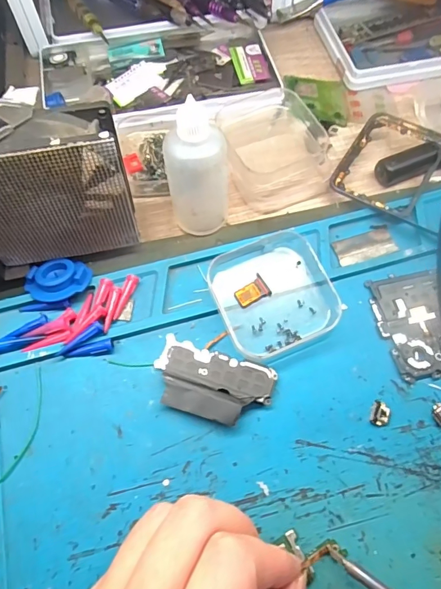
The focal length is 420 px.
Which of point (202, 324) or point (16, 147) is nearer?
point (16, 147)

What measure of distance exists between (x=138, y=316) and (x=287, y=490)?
0.391 ft

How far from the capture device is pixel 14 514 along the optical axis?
0.645ft

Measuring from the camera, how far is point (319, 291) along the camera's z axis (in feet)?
0.796

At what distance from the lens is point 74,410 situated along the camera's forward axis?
0.219 meters

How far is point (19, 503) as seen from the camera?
199mm

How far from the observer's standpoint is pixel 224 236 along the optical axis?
0.268 m

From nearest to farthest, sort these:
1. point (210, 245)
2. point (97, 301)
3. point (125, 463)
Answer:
point (125, 463) < point (97, 301) < point (210, 245)

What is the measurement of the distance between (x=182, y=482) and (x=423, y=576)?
0.378ft

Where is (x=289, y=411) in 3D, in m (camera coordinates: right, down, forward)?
(0.036, 0.060, 0.217)

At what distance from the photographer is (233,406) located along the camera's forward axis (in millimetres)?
211

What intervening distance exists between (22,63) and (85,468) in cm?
31.2

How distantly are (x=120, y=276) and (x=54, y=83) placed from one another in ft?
0.620

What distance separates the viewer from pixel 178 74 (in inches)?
12.86

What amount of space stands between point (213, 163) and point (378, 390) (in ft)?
0.492

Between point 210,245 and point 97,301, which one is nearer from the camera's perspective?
point 97,301

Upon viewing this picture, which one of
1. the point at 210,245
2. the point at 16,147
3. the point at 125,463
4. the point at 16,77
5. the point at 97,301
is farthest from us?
the point at 16,77

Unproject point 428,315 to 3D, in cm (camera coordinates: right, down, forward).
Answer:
(11.9, 1.2, 23.9)

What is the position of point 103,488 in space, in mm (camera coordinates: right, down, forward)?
(-56, 93, 202)

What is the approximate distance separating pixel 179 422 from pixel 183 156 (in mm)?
138

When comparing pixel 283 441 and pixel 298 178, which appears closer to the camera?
pixel 283 441

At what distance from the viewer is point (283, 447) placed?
21.0 cm

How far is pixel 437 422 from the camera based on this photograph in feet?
0.701
